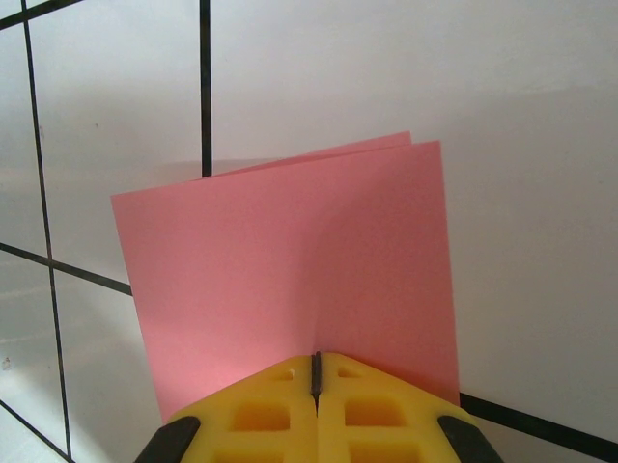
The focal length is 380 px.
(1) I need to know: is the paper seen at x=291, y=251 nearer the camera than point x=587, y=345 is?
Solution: No
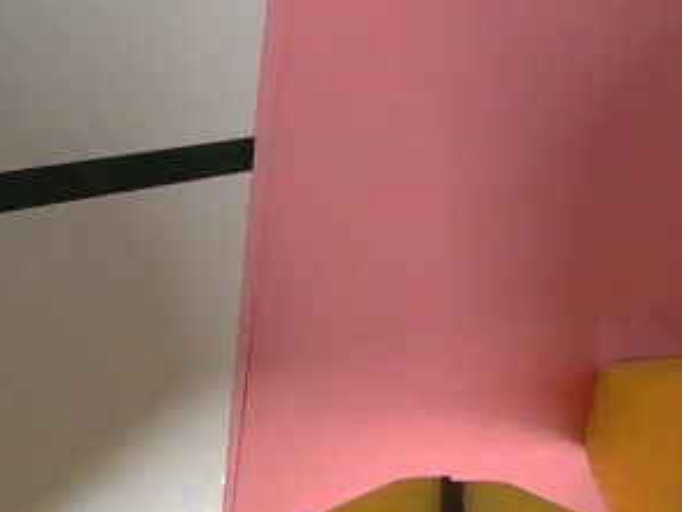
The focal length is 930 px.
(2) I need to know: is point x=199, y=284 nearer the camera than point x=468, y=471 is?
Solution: Yes
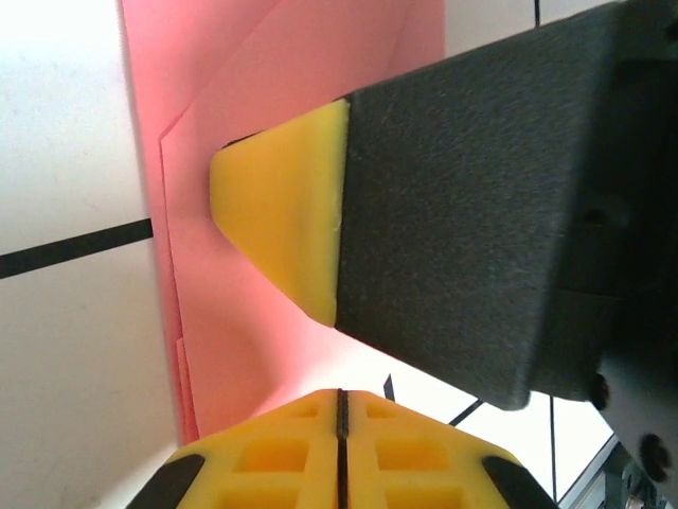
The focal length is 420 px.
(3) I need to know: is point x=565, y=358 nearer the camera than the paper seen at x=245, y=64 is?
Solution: Yes
